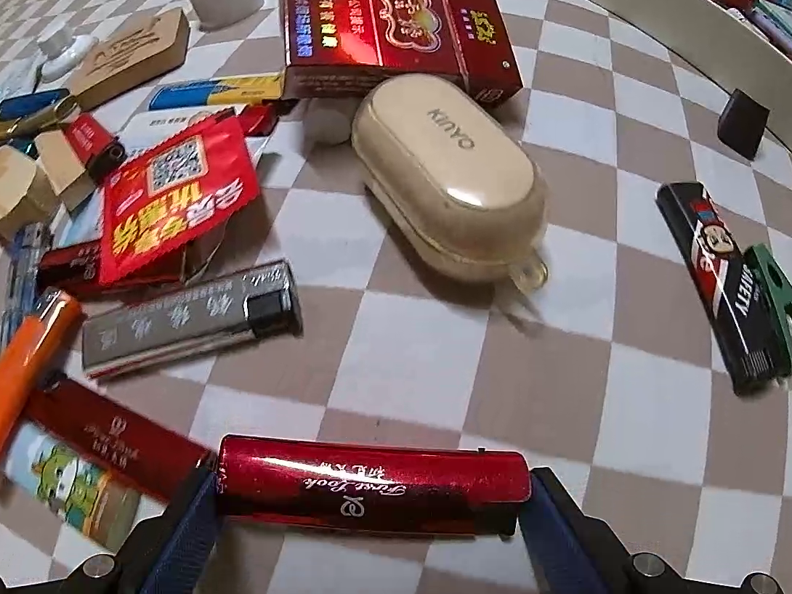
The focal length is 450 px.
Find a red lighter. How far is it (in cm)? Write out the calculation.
Position in the image: (346, 486)
Edge pixels: (371, 531), (376, 446)
Span in pixels = sqrt((376 - 371)**2 + (531 - 446)**2) = 85 px
True span ~ 2.1 cm
Depth = focal length * true span / span in pixels = 450 * 2.1 / 85 = 11.1 cm
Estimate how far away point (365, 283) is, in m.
0.14
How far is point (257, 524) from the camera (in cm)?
11.8
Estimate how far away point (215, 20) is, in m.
0.21
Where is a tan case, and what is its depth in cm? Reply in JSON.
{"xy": [460, 189], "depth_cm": 10.8}
